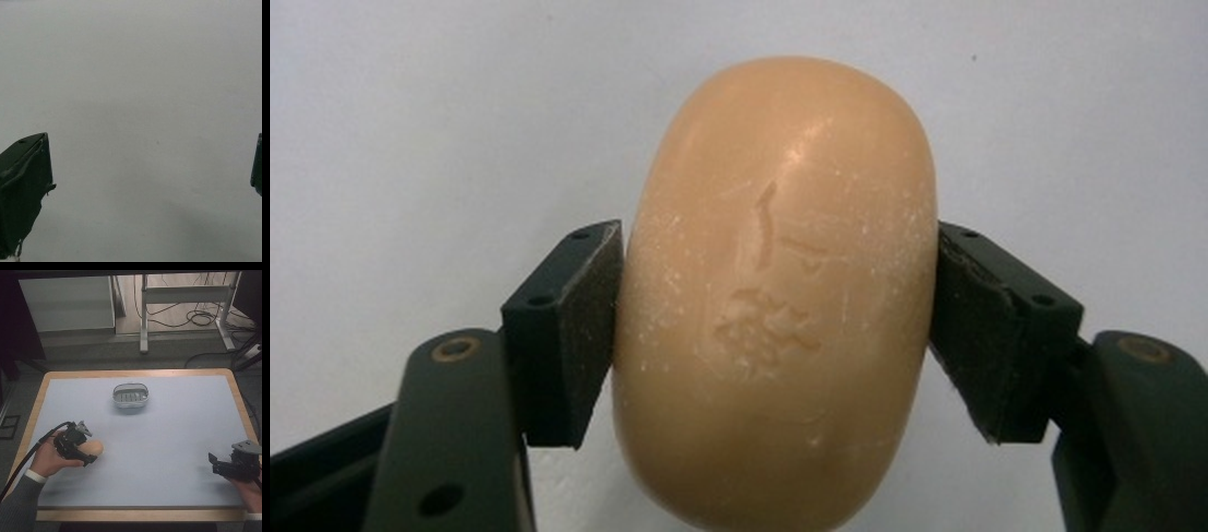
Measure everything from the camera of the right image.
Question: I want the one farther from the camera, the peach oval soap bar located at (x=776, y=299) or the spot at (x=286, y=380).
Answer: The spot at (x=286, y=380).

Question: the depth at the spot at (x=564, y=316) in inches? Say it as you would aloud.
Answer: Three inches.

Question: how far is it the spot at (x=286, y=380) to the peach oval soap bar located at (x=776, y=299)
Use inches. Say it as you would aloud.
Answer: Seven inches.

